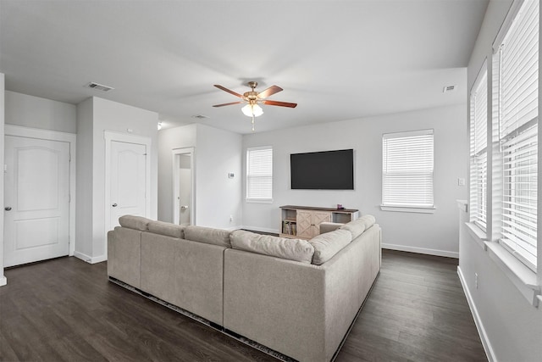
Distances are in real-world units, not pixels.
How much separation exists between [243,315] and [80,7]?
9.07ft

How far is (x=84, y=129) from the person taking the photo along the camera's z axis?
438cm

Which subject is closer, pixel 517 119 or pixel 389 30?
pixel 517 119

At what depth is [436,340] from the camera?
7.06 ft

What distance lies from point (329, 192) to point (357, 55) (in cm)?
350

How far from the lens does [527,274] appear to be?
1.27 meters

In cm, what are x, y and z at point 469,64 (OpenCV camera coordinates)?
(224, -131, 295)

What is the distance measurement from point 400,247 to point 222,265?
4.09m

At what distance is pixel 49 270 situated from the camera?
3805 mm

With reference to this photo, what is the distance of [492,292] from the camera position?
1.90 meters

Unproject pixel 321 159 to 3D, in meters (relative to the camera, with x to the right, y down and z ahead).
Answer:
(1.15, -0.48, 5.96)

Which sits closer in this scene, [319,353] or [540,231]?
[540,231]

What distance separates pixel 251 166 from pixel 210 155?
4.34 feet

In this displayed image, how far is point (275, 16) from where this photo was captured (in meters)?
2.18

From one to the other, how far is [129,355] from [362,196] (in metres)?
4.70

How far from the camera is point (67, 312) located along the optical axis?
257 cm

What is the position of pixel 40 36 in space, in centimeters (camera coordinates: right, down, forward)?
(-218, -136, 248)

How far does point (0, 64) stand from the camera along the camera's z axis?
10.0 ft

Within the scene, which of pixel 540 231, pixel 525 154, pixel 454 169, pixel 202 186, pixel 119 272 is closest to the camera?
pixel 540 231

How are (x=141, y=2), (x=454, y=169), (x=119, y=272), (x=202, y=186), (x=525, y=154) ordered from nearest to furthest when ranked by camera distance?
(x=525, y=154) → (x=141, y=2) → (x=119, y=272) → (x=454, y=169) → (x=202, y=186)

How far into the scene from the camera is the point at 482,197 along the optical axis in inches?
99.9

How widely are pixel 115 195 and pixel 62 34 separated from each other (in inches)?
104

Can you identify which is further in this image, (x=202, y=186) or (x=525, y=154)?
(x=202, y=186)
